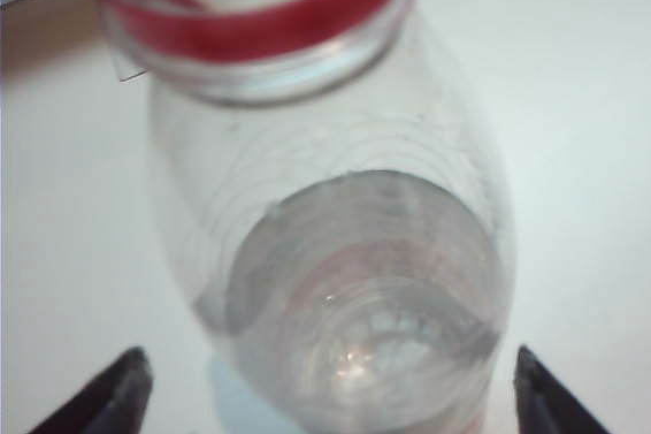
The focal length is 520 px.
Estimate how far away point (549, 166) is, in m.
0.281
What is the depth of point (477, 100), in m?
0.315
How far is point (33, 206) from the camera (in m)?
0.304
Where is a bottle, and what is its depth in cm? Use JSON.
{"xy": [328, 181], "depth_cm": 28.9}
